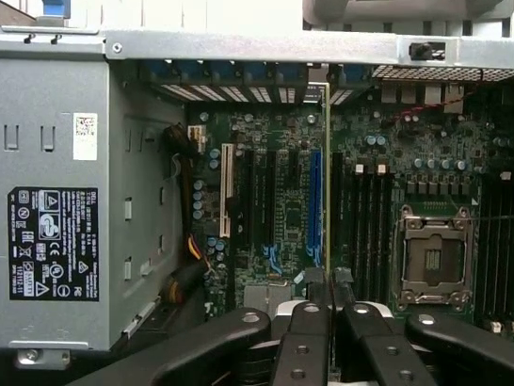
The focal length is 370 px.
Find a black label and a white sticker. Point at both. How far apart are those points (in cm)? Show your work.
Black label: at (53, 241), depth ≈ 20.4 cm
White sticker: at (85, 136), depth ≈ 20.2 cm
Gap across the image ≈ 6.2 cm
Depth gap = 20.4 - 20.2 = 0.2 cm
Straight-line distance = sqrt(gap across the image^2 + depth gap^2) = sqrt(6.2^2 + 0.2^2) = 6.2 cm
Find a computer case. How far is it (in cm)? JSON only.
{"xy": [139, 57], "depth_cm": 19.6}
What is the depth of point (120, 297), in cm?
22.2
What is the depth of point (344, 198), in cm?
35.0
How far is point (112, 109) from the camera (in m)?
0.206
